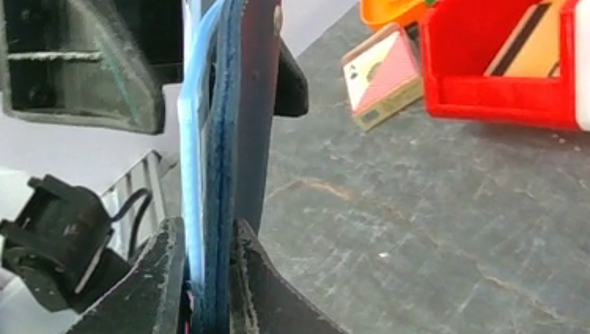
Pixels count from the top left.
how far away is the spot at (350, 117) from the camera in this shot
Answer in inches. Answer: 24.3
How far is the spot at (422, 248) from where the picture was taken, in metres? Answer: 0.450
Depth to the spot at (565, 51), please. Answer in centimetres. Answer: 39.1
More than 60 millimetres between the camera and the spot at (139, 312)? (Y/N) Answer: Y
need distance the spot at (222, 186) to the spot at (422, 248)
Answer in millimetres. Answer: 349
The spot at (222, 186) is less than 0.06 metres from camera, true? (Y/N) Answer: N
